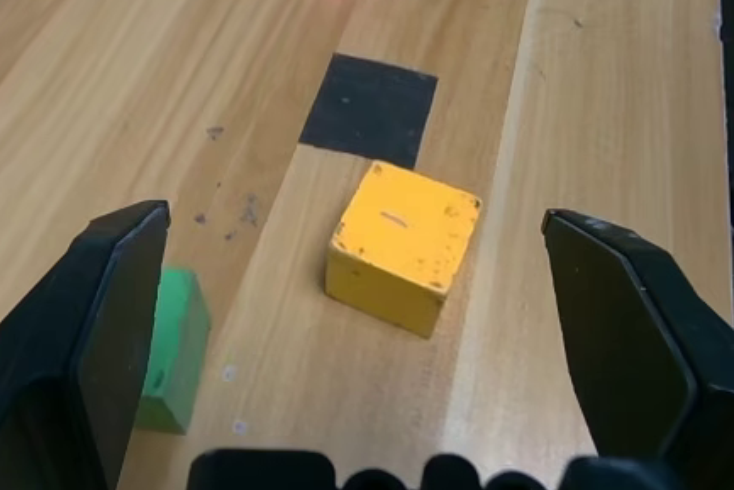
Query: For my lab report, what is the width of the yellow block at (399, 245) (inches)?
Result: 1.5 in
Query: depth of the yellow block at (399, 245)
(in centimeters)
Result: 20.6 cm
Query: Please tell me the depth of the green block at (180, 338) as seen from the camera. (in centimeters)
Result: 18.9 cm
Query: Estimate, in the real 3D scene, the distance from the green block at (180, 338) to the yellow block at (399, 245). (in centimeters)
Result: 7.1 cm
